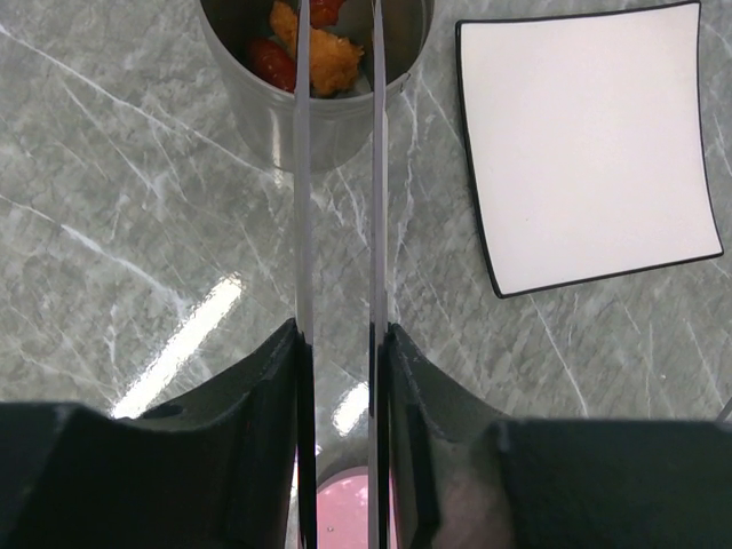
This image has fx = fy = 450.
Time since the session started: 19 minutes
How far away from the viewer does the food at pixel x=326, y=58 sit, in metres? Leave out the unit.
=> 0.300
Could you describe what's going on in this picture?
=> A gripper with two long, thin fingers is seen from above, over a grey marble-patterned surface with white veins. At the top is a grey container with some red and orange items in it, and to the right lies a white, roughly square item with a dark edge. Part of something round and pink shows at the bottom between the fingers.
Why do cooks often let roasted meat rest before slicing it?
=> Resting helps the meat hold on to its juices, so less runs out when it's cut.
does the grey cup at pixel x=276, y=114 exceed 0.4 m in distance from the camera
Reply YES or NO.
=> NO.
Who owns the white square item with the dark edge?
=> The photo doesn't show who owns it, so I can't tell.
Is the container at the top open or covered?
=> It's open at the top.
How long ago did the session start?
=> The session started 19 minutes ago.
